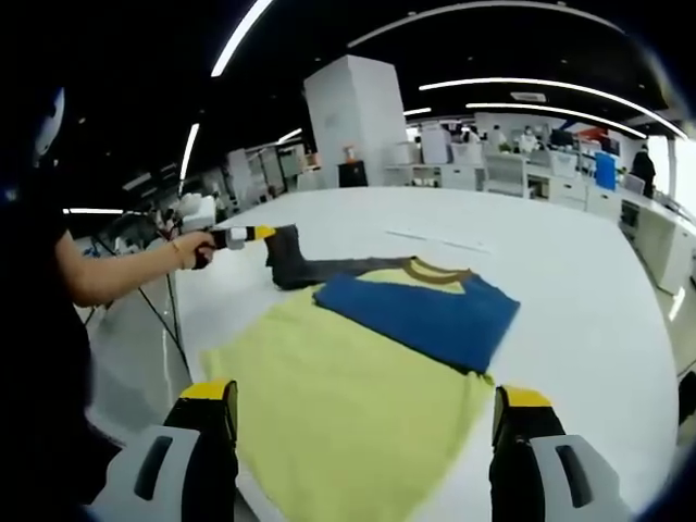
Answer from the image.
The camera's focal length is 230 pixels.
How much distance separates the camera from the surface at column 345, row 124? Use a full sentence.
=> The picture puts the surface at column 345, row 124 at a depth of 259.4 cm.
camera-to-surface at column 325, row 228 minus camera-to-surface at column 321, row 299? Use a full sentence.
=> The depth of the surface at column 325, row 228 minus the depth of the surface at column 321, row 299 comes out to 37.3 cm.
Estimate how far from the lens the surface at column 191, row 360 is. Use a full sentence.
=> By my estimate, the surface at column 191, row 360 is 31.3 cm from the camera.
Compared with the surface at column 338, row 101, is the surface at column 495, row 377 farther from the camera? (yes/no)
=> No.
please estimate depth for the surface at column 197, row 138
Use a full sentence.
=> From the viewpoint of this photo, the surface at column 197, row 138 is 332.5 cm away.
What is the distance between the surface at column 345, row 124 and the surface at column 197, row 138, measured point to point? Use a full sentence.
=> The distance of the surface at column 345, row 124 from the surface at column 197, row 138 is about 351.3 cm.
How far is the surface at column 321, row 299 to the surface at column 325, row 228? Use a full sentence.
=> The vector from the surface at column 321, row 299 to the surface at column 325, row 228 has a length of 42.9 cm.
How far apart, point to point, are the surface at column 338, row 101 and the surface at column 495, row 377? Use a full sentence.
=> The Euclidean distance from the surface at column 338, row 101 to the surface at column 495, row 377 measures 339.1 cm.
